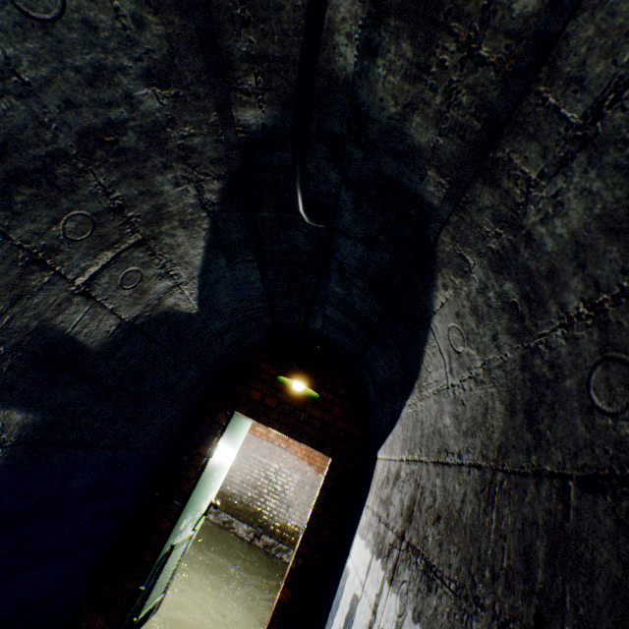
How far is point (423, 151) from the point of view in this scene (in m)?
1.01

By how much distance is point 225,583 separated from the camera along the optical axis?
531 centimetres

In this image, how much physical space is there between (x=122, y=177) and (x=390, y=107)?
98cm

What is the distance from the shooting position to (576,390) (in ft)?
2.31

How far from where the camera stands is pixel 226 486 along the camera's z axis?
7113mm

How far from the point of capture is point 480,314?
110 centimetres

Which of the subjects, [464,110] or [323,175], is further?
[323,175]

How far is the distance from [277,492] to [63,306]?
23.2 ft

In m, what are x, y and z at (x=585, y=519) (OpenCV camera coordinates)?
(0.52, 0.39, 0.61)

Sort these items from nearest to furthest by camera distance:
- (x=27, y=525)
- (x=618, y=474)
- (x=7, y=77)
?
1. (x=618, y=474)
2. (x=7, y=77)
3. (x=27, y=525)

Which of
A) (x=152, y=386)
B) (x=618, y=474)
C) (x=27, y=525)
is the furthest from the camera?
(x=152, y=386)

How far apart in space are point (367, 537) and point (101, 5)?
2.62 meters

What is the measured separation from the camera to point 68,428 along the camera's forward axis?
1604mm

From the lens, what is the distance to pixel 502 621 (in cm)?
71

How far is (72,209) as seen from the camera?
44.4 inches

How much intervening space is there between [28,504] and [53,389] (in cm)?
65

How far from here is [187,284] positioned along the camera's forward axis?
189 cm

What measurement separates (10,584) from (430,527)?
2173 mm

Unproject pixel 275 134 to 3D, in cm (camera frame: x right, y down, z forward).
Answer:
(-15, -68, 119)

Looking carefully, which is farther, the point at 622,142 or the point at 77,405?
the point at 77,405

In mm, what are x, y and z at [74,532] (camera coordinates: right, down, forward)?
(-1528, 1384, 2000)

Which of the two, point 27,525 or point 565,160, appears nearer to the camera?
point 565,160

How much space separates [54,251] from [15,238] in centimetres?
13
